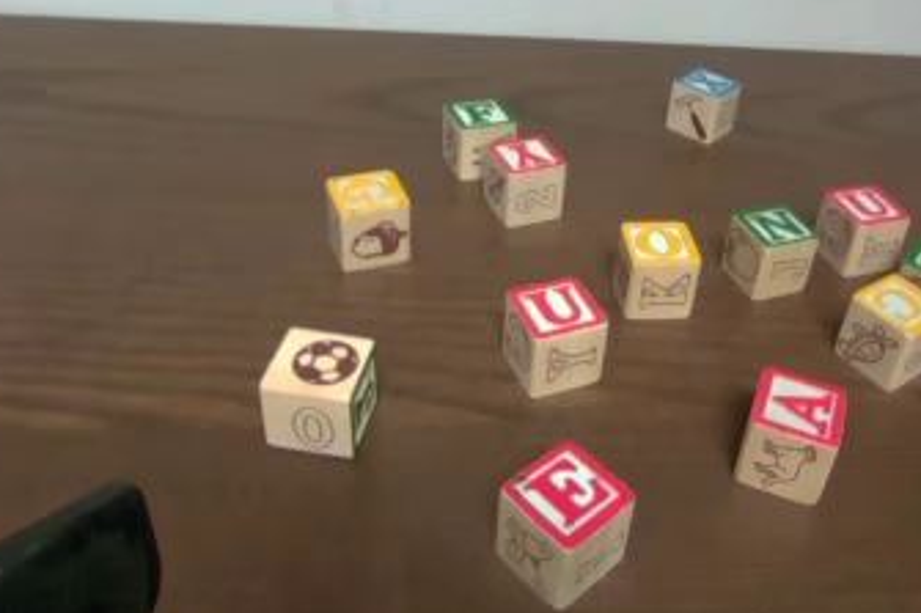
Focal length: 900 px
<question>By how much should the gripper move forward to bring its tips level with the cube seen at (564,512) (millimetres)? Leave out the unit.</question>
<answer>124</answer>
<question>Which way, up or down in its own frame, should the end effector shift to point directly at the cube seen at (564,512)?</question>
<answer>down</answer>
